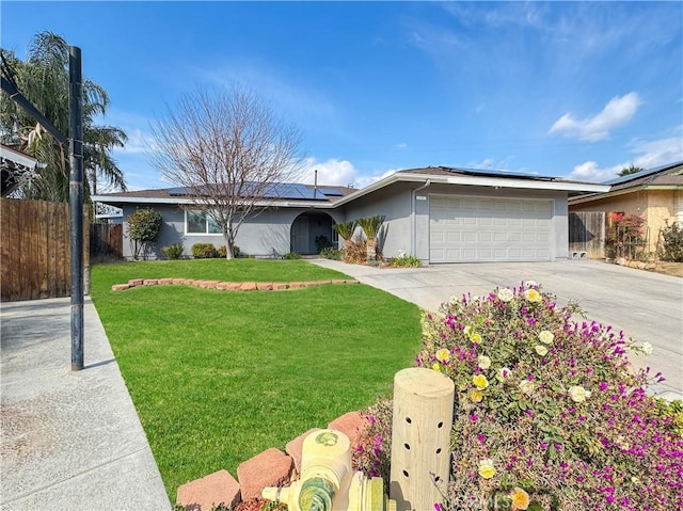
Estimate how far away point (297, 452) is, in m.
2.10
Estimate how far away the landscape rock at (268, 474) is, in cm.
189.2
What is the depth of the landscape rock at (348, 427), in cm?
232.8
